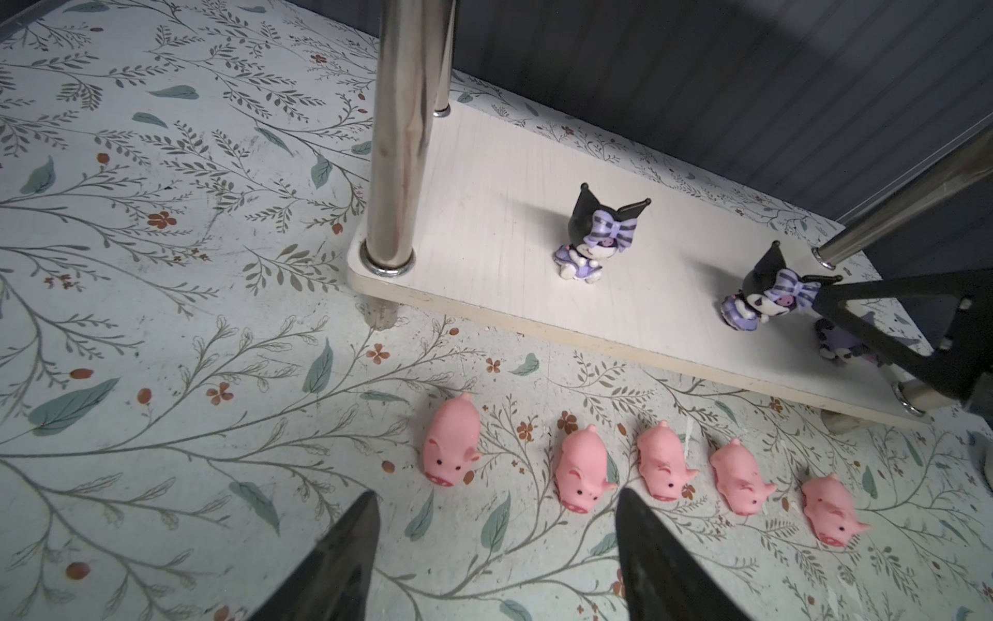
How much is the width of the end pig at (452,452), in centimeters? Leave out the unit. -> 3.1
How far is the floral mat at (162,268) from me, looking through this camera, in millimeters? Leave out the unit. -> 219
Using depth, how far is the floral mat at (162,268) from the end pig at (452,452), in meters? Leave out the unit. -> 0.212
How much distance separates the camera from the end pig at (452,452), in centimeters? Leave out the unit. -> 19.7
